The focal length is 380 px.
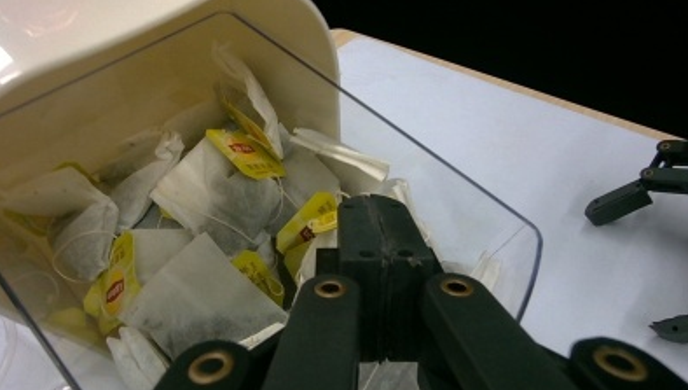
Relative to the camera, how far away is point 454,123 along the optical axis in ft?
1.270

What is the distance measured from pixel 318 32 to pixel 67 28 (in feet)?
0.252

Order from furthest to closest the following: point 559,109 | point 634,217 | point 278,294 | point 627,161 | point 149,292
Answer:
point 559,109 > point 627,161 > point 634,217 > point 278,294 > point 149,292

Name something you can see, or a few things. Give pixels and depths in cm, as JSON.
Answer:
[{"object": "container", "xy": [100, 42], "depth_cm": 8.3}]

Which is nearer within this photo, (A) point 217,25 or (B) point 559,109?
(A) point 217,25

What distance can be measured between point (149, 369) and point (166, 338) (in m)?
0.019

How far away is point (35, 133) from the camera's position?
141 mm

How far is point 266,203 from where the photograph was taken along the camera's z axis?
0.492 feet

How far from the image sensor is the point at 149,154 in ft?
0.508

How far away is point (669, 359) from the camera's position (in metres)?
0.231

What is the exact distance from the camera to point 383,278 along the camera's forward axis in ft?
0.264

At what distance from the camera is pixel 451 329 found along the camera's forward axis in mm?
62

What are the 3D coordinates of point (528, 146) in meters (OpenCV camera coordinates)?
(0.174, -0.046, 0.360)

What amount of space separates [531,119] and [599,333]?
0.718ft

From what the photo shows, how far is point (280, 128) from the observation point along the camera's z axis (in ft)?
0.596

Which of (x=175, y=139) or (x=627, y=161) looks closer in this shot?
(x=175, y=139)

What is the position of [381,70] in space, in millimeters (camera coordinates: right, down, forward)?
(45, -149, 459)

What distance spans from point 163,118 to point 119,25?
8.8 cm
